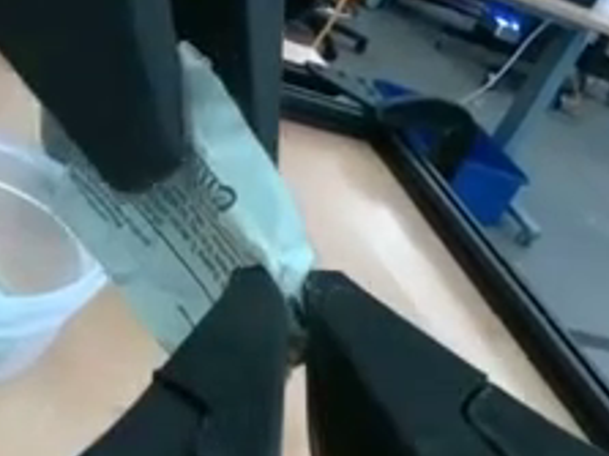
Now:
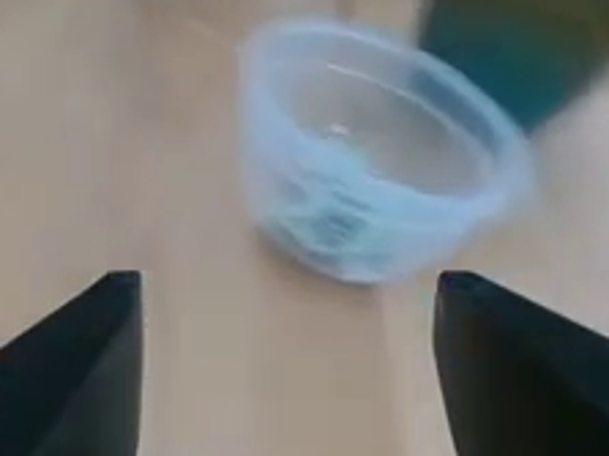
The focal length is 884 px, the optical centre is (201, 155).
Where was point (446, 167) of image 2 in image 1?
[57, 258]
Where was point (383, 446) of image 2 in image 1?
out of view
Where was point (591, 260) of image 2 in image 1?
hidden
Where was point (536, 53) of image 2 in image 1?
hidden
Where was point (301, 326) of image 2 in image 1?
out of view
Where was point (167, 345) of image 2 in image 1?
out of view
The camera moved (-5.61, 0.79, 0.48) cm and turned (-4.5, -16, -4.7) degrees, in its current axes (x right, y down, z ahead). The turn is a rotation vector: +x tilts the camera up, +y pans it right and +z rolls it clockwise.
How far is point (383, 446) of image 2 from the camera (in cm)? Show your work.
In image 1: out of view, so can't triangulate
Depth by eye ≈ 25.9 cm
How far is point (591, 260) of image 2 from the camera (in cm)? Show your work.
In image 1: hidden, so can't triangulate
Depth by eye ≈ 37.1 cm
